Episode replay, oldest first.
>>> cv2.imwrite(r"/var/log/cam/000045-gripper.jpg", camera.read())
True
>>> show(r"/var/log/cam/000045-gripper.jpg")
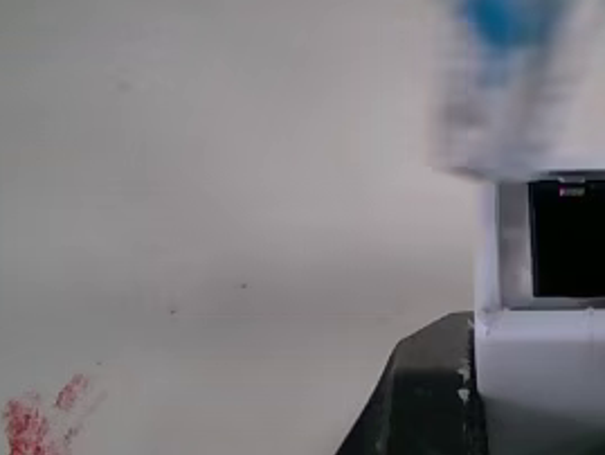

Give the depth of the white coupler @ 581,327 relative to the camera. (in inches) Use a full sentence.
Relative to the camera, the white coupler @ 581,327 sits at a depth of 2.7 in.
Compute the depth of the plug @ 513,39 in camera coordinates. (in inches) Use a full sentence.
Along the camera's viewing axis, the plug @ 513,39 is 2.5 in out.
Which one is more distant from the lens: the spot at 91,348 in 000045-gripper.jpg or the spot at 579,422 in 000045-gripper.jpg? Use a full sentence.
Of the two, the spot at 91,348 in 000045-gripper.jpg and the spot at 579,422 in 000045-gripper.jpg, the farther is the spot at 91,348 in 000045-gripper.jpg.
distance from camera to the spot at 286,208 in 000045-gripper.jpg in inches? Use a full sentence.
The photo places the spot at 286,208 in 000045-gripper.jpg at a depth of 4.6 in.
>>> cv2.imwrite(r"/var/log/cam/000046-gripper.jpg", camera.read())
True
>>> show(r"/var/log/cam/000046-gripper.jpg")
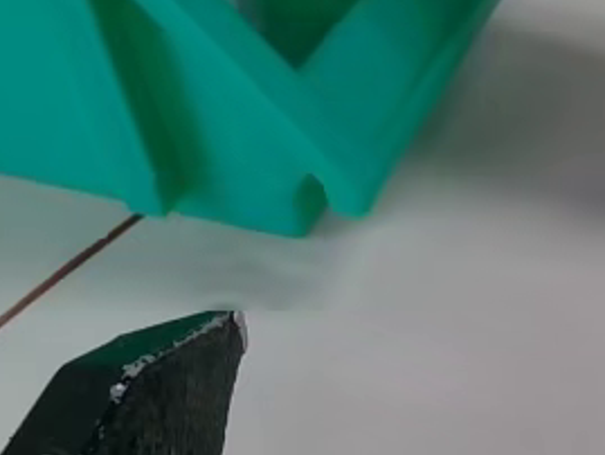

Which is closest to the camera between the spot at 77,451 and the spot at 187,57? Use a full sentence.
Comparing the spot at 77,451 with the spot at 187,57, the nearer to the camera is the spot at 77,451.
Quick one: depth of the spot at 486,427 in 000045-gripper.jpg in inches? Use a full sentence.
From the lens, the spot at 486,427 in 000045-gripper.jpg is about 2.9 in away.
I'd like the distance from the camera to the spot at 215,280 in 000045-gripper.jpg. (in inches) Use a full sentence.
From where the picture was taken, the spot at 215,280 in 000045-gripper.jpg is about 4.4 in away.
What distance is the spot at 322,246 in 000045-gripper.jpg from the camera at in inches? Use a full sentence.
The z-distance from the camera to the spot at 322,246 in 000045-gripper.jpg is 4.4 in.
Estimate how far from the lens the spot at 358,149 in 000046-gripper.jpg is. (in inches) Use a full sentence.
From the lens, the spot at 358,149 in 000046-gripper.jpg is about 7.6 in away.
